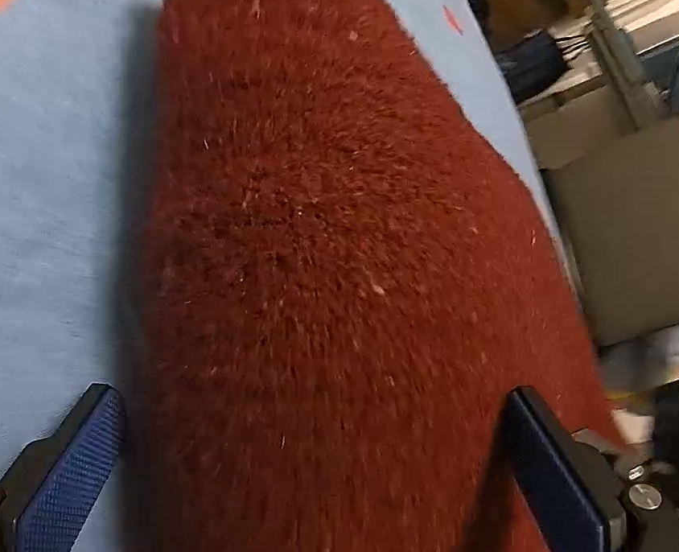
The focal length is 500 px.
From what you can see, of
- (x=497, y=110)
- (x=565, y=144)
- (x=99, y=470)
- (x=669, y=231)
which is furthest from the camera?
(x=565, y=144)

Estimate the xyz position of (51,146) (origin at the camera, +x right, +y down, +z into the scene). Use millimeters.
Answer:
(-86, -38, 128)

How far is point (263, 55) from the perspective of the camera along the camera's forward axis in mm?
133

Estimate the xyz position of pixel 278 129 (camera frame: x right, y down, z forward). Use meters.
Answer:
(-0.016, -0.039, 0.127)

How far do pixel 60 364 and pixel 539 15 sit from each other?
6.766 feet

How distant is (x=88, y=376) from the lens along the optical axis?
4.73 inches

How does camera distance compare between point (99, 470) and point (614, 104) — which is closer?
point (99, 470)

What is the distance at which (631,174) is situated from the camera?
945 millimetres

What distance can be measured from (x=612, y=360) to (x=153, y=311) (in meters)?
1.140

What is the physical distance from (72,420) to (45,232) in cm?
5.4

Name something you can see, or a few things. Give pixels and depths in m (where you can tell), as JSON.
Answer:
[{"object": "blue bed sheet", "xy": [47, 158], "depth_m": 0.126}, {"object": "dark red fuzzy knitted garment", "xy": [337, 289]}]

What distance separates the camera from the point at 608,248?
98.3 centimetres

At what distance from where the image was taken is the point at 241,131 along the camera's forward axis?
0.128 meters

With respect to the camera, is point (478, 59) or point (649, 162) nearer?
point (478, 59)

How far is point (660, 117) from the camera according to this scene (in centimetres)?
110.4

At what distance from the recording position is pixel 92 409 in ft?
0.347

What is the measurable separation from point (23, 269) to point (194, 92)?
0.230 ft

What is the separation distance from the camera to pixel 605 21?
1281 millimetres
